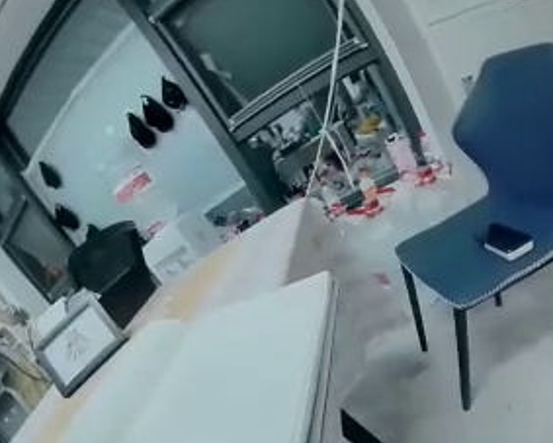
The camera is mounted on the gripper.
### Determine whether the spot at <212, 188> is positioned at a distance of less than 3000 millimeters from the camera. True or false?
True

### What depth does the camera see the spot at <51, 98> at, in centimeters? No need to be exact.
205

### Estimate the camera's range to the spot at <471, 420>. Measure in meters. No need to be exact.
0.61

